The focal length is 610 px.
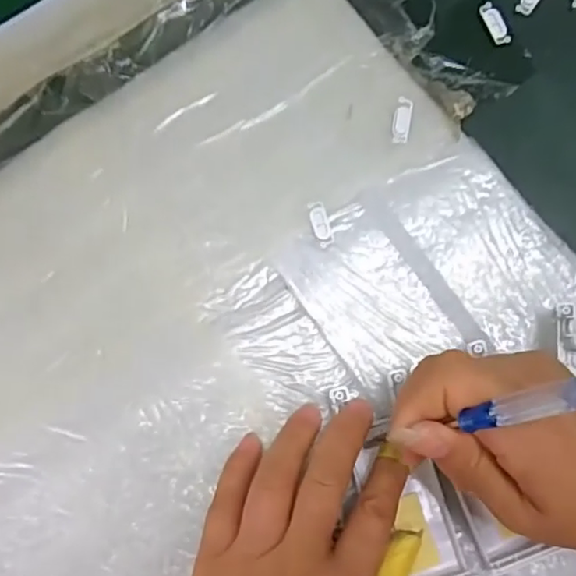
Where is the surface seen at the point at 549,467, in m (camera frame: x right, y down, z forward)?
(0.097, 0.066, 0.213)

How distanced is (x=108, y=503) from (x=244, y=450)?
0.248 ft

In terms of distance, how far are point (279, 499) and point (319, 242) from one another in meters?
0.129

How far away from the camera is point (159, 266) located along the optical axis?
310 millimetres

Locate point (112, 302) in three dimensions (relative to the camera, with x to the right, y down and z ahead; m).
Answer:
(-0.087, 0.009, 0.311)

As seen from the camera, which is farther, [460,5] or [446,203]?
[460,5]

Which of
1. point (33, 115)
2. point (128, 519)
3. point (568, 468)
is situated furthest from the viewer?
point (33, 115)

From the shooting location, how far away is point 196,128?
327mm

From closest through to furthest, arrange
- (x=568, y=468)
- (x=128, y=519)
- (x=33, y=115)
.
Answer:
1. (x=568, y=468)
2. (x=128, y=519)
3. (x=33, y=115)

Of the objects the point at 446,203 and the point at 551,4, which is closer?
the point at 446,203

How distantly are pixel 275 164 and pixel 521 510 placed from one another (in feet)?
0.665

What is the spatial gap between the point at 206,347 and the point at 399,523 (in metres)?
0.127

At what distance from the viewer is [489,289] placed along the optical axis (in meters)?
0.301

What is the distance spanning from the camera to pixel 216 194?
1.041 feet

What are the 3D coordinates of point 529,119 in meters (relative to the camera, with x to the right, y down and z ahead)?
(0.128, -0.087, 0.330)

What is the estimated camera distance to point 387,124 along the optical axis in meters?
0.322

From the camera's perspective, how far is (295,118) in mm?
328

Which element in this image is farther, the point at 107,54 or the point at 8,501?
the point at 107,54

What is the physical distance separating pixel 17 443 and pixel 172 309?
104mm

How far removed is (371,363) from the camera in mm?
296

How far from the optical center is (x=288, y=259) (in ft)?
1.009

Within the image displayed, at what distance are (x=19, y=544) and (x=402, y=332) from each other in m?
0.217

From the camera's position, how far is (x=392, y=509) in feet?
0.841
